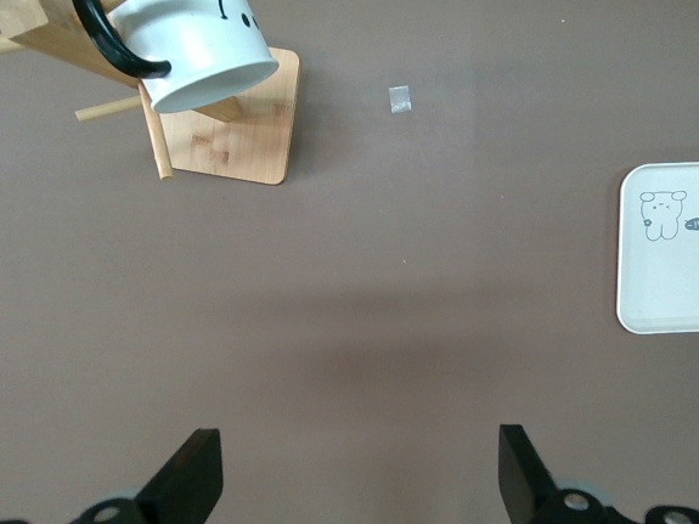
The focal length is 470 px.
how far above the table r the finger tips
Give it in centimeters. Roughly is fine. 45 centimetres
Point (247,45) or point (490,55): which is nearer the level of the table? Point (490,55)
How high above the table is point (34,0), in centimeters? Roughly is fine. 33 centimetres
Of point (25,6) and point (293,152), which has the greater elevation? Point (25,6)
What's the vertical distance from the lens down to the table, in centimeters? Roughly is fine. 60 centimetres
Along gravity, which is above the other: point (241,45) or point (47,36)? Point (47,36)
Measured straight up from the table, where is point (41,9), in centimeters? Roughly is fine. 33 centimetres
